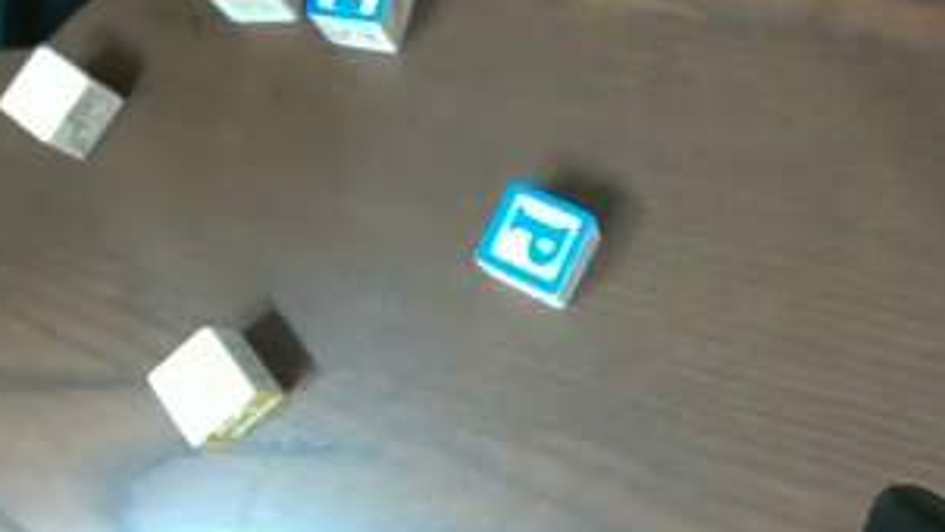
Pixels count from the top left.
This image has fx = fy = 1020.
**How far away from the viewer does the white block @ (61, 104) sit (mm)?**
Approx. 394 mm

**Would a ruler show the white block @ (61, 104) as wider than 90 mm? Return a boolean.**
False

